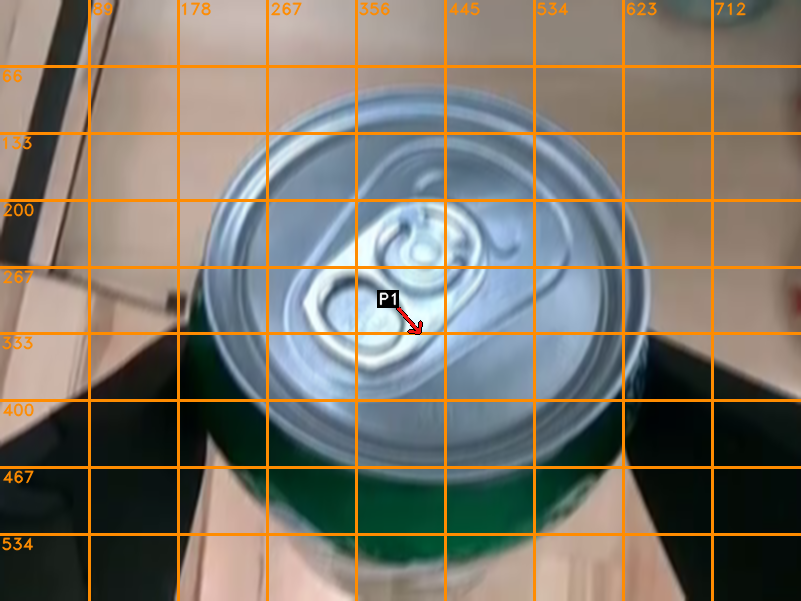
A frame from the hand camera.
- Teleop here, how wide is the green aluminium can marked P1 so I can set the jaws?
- Looks like 0.060 meters.
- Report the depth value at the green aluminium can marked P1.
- 0.081 meters from the camera.
